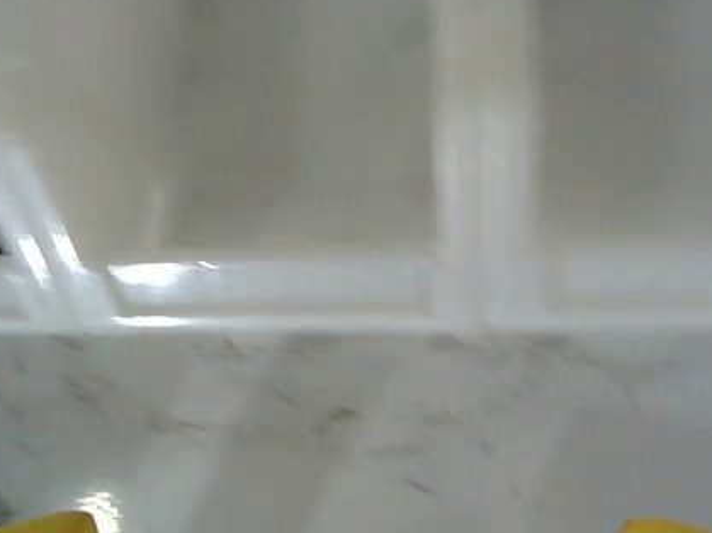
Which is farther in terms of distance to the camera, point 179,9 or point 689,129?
point 179,9

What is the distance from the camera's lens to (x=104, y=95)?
0.20 m

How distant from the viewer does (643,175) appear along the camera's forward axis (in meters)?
0.21

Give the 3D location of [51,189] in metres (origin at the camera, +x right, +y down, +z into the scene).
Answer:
(-0.079, -0.020, 0.173)

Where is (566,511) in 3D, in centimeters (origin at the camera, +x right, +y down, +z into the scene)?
(6.2, 7.3, 19.4)

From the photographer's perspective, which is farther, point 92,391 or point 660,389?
point 92,391

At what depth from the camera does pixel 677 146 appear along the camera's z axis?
213mm

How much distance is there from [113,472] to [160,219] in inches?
3.44

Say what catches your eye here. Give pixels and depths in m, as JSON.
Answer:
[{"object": "containers", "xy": [491, 289], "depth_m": 0.172}]

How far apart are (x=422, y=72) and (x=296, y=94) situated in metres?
0.04

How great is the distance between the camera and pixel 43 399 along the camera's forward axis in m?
0.23

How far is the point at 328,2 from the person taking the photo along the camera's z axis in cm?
24.8

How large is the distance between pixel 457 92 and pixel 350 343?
97mm

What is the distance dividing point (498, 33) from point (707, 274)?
0.08 m

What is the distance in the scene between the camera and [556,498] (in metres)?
0.20

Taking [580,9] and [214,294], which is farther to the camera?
[580,9]

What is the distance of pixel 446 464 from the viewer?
20.3cm

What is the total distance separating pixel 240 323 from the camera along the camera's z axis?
0.19 m
